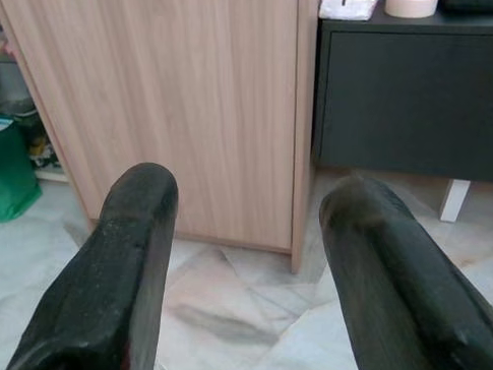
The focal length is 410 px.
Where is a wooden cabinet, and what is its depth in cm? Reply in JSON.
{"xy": [167, 87], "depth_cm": 74.3}
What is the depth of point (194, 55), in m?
0.69
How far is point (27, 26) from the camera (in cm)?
74.3
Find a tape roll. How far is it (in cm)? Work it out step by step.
Location: (411, 2)
Edges: (385, 2), (437, 2)
Apparent size = 437 − 385 = 52 px
Physical size ≈ 9.0 cm
Depth = focal length × physical size / apparent size = 410 × 9.0 / 52 = 71.0 cm
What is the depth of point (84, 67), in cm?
76.5
